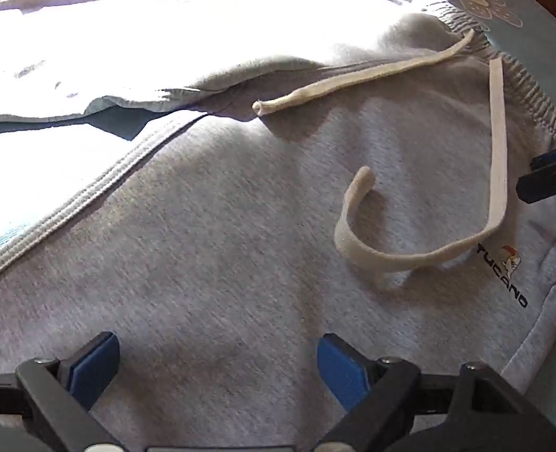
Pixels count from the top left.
From where this photo was taken, how far away is the cream drawstring at pixel (497,139)? Reply in plain English.
The cream drawstring at pixel (497,139) has a depth from the camera of 266 mm.
How much distance separates the camera from the gathered waistband at pixel (539,102)? Reply in plain English.
Judging by eye, the gathered waistband at pixel (539,102) is 310 mm from the camera.
What depth does the camera see the grey sweatpants at pixel (224,229) at? Reply in plain English.
The photo places the grey sweatpants at pixel (224,229) at a depth of 196 mm.
Out of the small printed logo at pixel (505,279) and pixel (58,67), which one is the farther away? Reply in plain English.
Ranking the small printed logo at pixel (505,279) and pixel (58,67) by depth, the farther comes out as pixel (58,67).
Please determine how far apart the small printed logo at pixel (505,279) and the gathered waistband at pixel (539,102) are. Reply in plain English.
The vector from the small printed logo at pixel (505,279) to the gathered waistband at pixel (539,102) has a length of 218 mm.
Depth reading at pixel (364,230)? Reply in plain English.
The depth at pixel (364,230) is 208 mm.
Please determine how far apart the cream drawstring at pixel (497,139) and the grey sweatpants at pixel (224,229) are. Reply in plain English.
The grey sweatpants at pixel (224,229) lie at a distance from the cream drawstring at pixel (497,139) of about 222 mm.
How much more distant from the viewpoint is pixel (64,65) than pixel (471,268)? Reply in plain English.
Compared with pixel (471,268), pixel (64,65) is farther from the lens by 36 mm.
